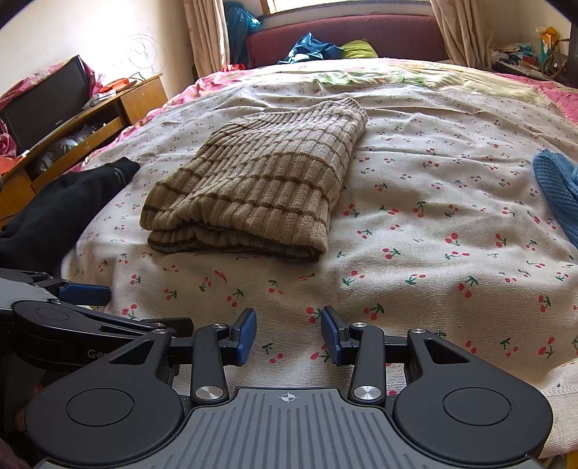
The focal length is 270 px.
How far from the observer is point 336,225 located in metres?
0.222

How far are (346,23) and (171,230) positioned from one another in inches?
84.15

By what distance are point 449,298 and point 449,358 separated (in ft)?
0.238

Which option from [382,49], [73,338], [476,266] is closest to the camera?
[73,338]

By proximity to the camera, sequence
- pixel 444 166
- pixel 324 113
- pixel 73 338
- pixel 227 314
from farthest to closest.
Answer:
pixel 324 113 > pixel 444 166 > pixel 227 314 > pixel 73 338

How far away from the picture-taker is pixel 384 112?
14.89 inches

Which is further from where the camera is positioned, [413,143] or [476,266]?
[413,143]

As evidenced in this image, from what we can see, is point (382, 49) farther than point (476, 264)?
Yes

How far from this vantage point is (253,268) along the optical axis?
19.2cm

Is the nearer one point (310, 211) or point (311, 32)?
point (310, 211)

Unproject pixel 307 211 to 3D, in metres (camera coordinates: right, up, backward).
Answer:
(0.013, 0.027, -0.185)

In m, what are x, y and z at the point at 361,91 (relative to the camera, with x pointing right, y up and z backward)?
(0.163, 0.362, -0.524)

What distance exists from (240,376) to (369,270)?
0.104 m

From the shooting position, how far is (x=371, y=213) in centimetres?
23.3

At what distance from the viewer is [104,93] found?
3.619ft

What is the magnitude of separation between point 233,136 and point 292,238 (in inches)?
7.46

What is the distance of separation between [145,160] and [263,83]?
1.204 feet

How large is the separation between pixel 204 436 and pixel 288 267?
15.2 cm

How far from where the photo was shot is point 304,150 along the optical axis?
0.212 metres

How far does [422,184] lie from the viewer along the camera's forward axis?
23.4 cm

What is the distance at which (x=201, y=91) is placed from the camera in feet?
3.051

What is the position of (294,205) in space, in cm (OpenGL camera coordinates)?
(0.4, 3.1, -18.9)

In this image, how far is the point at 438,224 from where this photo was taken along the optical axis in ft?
0.670
